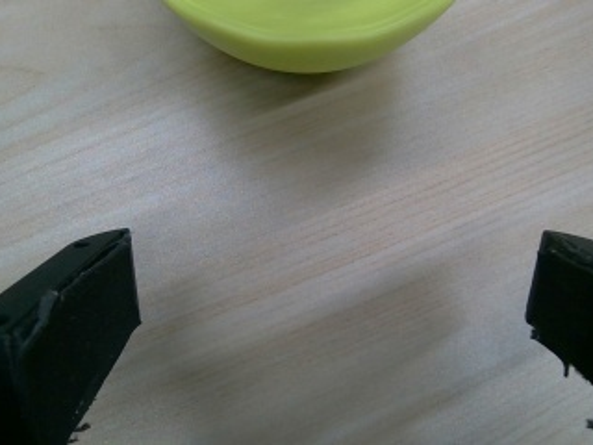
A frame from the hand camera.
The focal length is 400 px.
closest between the spot at (112, 227) and the spot at (575, 267): The spot at (575, 267)
camera depth of the spot at (469, 395): 0.110 m
distance from camera to the spot at (232, 282): 0.113 m
depth of the spot at (252, 269): 0.114 m
the spot at (523, 165) range from camera: 0.125 m
